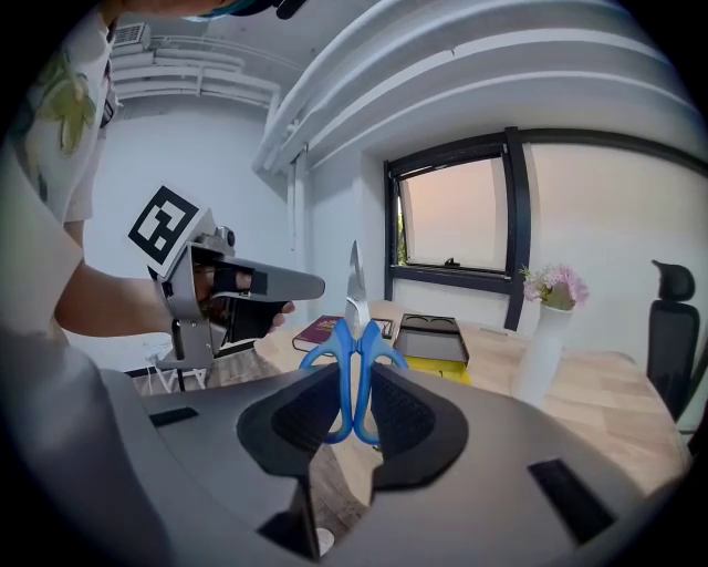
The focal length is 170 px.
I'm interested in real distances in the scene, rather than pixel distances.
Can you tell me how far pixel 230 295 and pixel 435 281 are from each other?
1181 mm

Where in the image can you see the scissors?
(354, 356)

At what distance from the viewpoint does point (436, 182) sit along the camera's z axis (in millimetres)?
1071

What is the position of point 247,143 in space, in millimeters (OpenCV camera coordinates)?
(-1150, -1479, 1272)

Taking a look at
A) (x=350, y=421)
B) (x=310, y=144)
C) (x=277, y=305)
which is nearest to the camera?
(x=350, y=421)

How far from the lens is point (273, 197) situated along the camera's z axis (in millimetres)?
1578

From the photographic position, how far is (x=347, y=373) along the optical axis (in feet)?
0.335

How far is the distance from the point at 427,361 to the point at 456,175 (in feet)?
4.011

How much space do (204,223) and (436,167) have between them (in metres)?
1.285

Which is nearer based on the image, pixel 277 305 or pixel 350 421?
pixel 350 421

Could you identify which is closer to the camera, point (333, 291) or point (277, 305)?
point (277, 305)

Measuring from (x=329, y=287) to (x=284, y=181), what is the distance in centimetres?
130.2

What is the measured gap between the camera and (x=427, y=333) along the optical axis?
0.515m

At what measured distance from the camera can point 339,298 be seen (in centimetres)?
149.0

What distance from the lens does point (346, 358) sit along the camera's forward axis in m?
0.105

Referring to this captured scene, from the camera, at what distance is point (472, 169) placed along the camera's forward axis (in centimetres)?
85.6

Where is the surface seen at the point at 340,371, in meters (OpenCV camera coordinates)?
(-0.010, 0.057, 0.100)

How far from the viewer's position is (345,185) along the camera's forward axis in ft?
3.943
